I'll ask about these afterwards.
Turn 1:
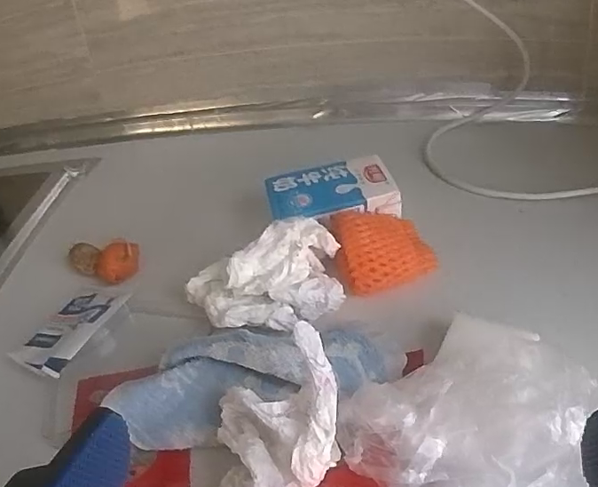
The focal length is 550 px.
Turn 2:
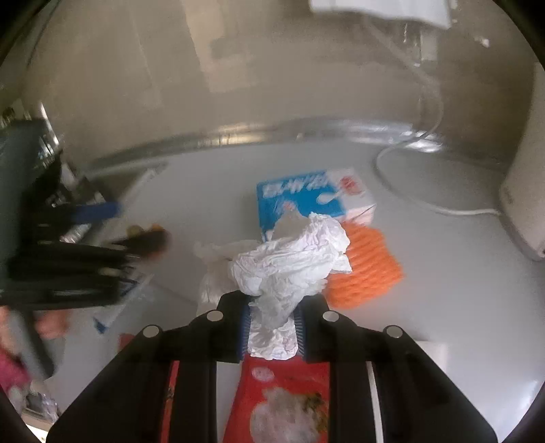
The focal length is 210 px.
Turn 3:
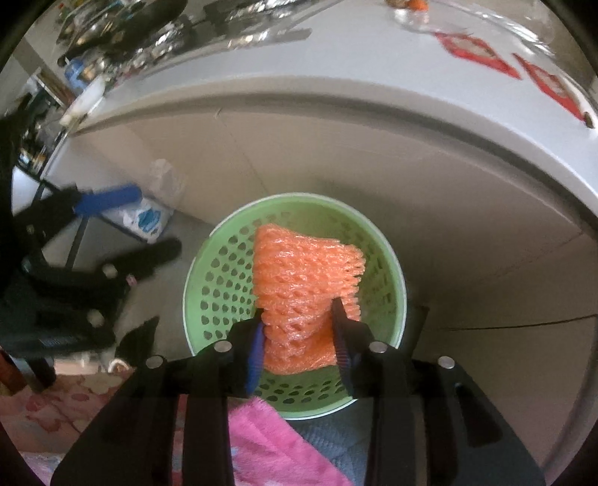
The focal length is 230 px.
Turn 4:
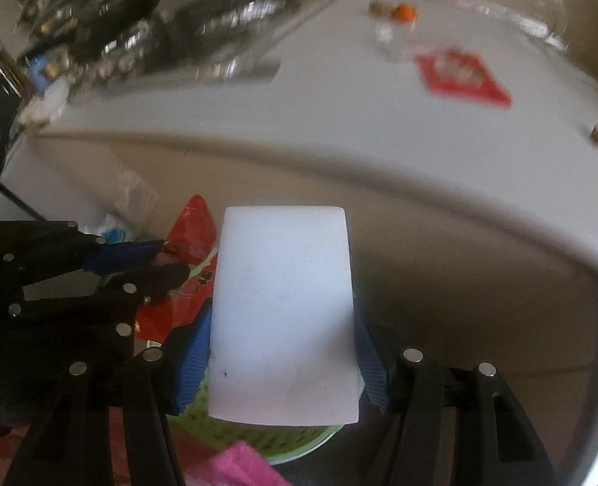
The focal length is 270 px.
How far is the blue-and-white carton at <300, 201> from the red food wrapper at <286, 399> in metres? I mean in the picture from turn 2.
About 0.169 metres
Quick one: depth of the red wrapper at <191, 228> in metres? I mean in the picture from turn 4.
About 0.163 metres
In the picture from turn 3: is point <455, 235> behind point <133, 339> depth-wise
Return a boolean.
False
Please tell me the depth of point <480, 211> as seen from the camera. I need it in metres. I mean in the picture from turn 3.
About 0.179 metres
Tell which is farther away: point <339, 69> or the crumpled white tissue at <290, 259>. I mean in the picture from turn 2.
Point <339, 69>
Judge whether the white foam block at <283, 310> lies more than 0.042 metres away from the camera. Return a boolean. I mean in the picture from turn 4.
True
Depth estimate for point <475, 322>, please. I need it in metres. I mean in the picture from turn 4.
About 0.287 metres
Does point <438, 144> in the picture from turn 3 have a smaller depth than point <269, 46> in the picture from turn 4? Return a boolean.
True
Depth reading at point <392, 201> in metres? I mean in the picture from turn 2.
About 0.226 metres
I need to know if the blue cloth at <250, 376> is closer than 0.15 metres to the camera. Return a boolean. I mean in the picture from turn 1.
False
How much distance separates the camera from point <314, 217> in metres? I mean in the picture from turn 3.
About 0.307 metres
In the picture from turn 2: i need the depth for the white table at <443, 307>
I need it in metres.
About 0.134 metres
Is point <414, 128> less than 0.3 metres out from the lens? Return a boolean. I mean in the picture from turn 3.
True
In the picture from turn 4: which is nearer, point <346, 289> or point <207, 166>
Point <346, 289>
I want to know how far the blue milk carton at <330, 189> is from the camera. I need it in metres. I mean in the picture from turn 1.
About 0.455 metres
